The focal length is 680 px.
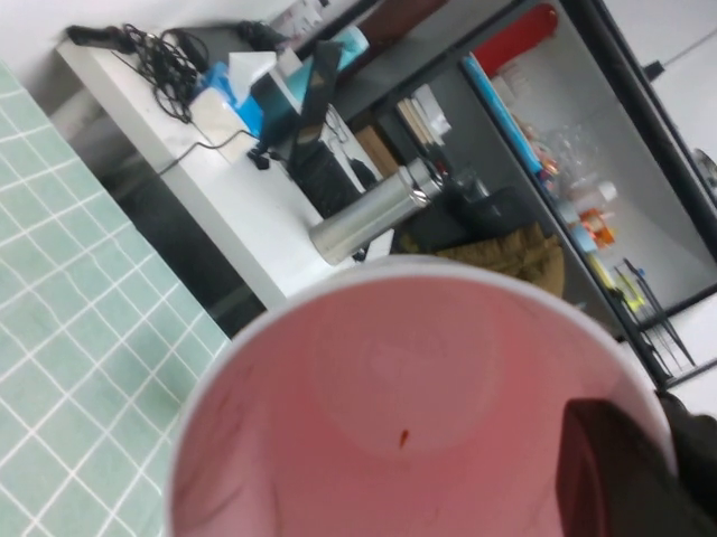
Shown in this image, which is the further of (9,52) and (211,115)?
(211,115)

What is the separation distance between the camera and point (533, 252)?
71.12 inches

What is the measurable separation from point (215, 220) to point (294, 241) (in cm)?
21.0

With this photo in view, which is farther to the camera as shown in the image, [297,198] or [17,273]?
[297,198]

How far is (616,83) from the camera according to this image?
2482 millimetres

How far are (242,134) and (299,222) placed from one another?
8.64 inches

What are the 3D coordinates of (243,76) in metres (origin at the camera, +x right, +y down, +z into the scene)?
(-0.174, -0.295, 1.012)

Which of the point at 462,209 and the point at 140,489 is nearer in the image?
the point at 140,489

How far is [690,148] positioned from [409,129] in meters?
1.067

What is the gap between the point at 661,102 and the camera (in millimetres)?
2311

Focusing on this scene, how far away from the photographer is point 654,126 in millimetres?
2425

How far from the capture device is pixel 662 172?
2.725 meters

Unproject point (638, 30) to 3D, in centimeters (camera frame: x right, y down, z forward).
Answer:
(97.7, -86.7, 242.8)

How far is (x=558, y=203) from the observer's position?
252.0 cm

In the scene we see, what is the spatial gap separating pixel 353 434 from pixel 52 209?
531 millimetres

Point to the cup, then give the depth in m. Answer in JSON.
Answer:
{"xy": [393, 402], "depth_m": 0.168}

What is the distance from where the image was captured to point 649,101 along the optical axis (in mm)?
2324

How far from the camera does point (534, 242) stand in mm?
1811
